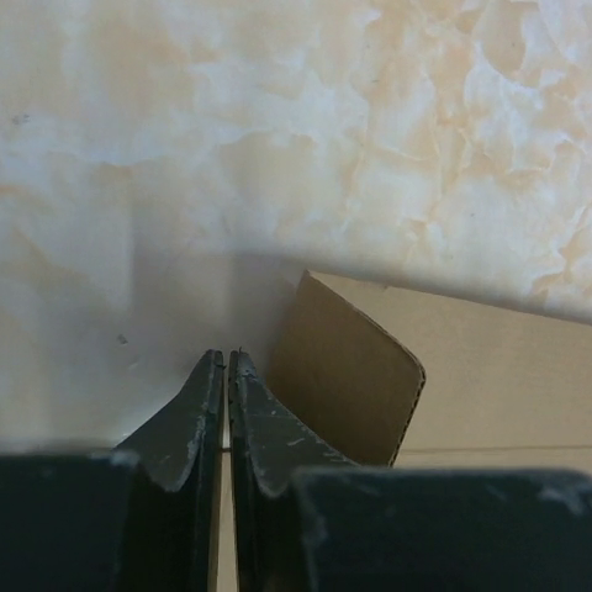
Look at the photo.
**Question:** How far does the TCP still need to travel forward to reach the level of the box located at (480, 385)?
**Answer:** Still 1.0 in.

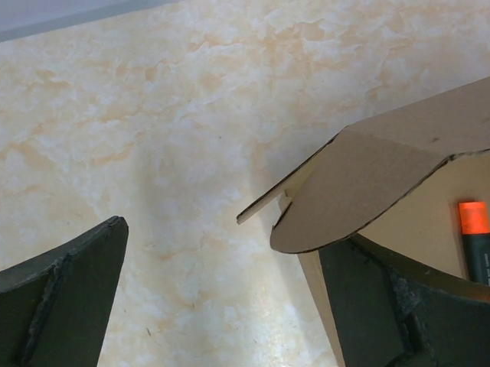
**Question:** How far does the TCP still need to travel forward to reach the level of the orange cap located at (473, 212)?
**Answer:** Still 4.4 in.

